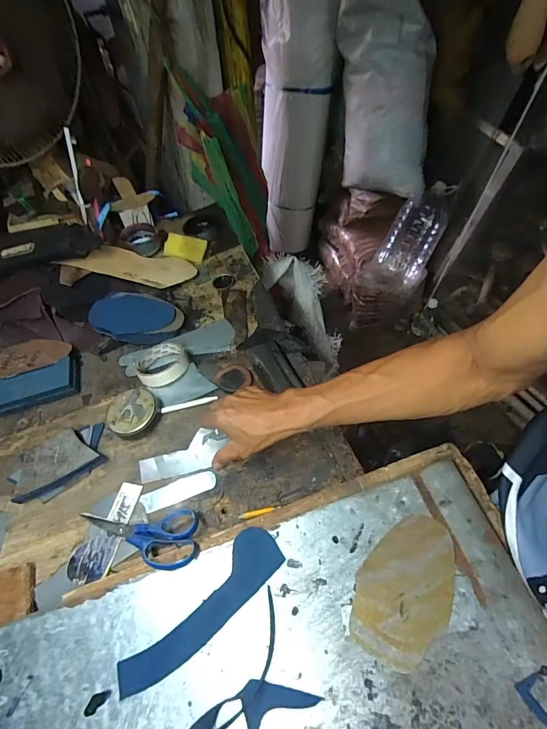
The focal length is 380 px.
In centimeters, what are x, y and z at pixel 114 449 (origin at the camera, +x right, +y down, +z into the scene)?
(-23.4, 12.5, 55.6)

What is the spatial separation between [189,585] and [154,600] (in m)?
0.04

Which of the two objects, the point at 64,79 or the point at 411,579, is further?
the point at 64,79

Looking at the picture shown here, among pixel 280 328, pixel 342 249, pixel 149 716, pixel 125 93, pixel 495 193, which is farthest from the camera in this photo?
pixel 342 249

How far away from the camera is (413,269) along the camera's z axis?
1.59 metres

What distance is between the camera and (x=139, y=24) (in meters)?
0.77

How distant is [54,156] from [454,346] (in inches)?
37.35

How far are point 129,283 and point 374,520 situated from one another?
600 mm

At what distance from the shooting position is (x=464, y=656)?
1.173 feet

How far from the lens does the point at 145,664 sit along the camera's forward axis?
38.6 cm

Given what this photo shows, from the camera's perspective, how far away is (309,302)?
945mm

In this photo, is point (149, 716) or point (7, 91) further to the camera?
point (7, 91)

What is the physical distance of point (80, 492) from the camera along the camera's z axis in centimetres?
52.7

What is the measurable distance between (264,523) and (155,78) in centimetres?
84.1

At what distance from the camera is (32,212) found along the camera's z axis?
884 millimetres

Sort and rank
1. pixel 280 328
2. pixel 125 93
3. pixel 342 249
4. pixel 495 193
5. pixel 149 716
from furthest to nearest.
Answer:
1. pixel 342 249
2. pixel 495 193
3. pixel 125 93
4. pixel 280 328
5. pixel 149 716

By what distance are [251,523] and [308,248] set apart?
1827mm

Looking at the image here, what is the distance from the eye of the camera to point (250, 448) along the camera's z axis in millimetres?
465

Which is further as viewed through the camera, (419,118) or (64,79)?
(419,118)

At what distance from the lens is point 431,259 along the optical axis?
5.357ft

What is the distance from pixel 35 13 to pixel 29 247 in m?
0.47

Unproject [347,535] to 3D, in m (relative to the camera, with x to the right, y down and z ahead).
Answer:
(0.083, 0.194, 0.427)

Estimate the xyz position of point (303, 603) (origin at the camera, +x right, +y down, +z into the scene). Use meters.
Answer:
(0.032, 0.254, 0.400)
